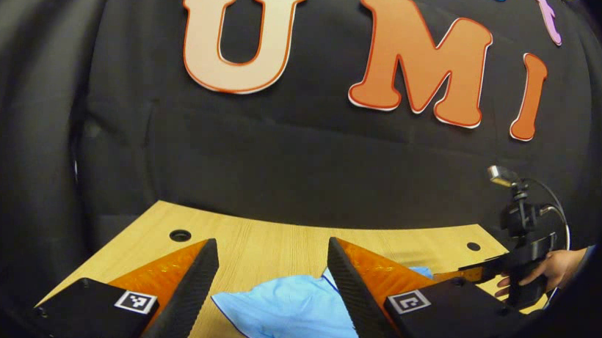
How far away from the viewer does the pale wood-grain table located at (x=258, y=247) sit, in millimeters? 536
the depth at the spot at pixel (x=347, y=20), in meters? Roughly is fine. 0.40
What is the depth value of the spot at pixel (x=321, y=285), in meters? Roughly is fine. 0.42
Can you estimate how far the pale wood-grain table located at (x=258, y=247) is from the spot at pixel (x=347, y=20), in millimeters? 622
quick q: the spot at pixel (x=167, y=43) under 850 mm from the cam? Yes.
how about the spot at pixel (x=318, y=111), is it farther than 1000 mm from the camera No.
